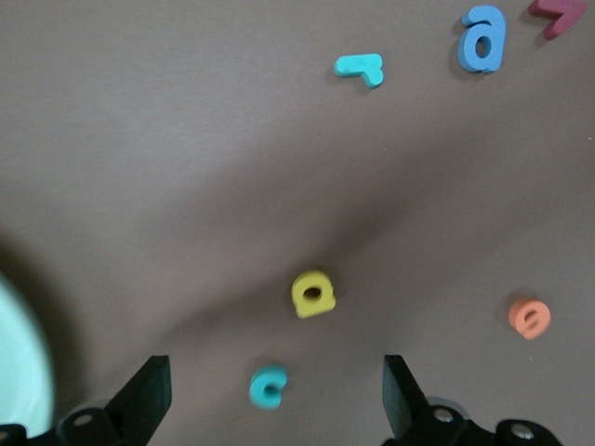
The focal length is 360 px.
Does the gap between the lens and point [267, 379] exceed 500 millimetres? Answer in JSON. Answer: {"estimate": false}
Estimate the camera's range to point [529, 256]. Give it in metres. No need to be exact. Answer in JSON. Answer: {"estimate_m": 0.24}
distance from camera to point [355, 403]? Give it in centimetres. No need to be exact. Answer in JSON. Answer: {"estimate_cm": 24}
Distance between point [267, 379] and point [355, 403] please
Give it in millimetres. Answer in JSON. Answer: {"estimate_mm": 65}
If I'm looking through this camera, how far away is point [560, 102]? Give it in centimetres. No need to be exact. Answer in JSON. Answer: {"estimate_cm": 22}
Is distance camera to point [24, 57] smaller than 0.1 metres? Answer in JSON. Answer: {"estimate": false}
